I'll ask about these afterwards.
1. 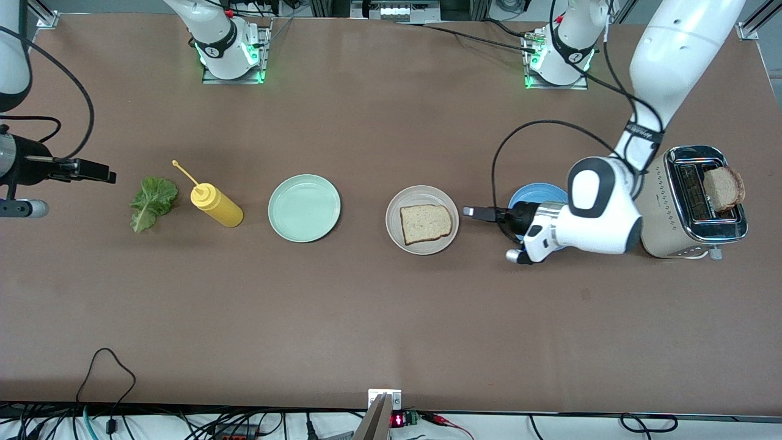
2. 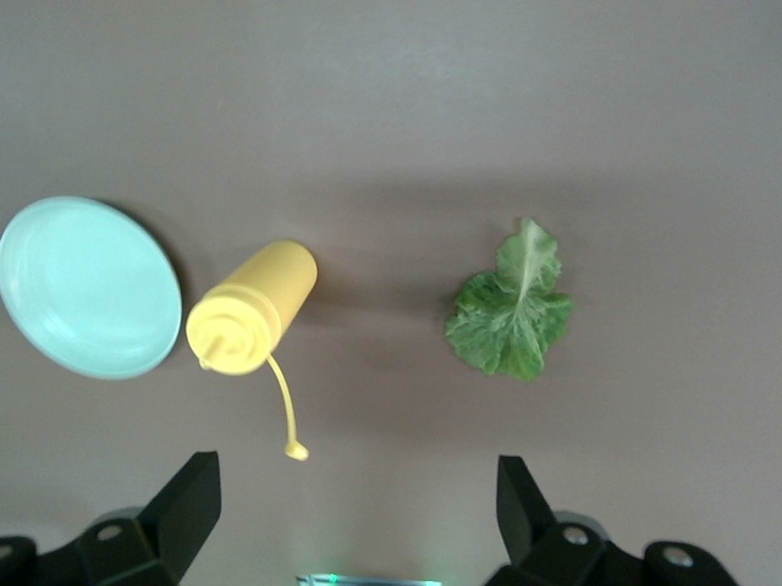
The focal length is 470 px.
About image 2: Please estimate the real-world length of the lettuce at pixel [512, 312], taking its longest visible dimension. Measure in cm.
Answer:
15.6 cm.
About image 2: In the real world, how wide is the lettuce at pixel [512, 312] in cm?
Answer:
11.0 cm.
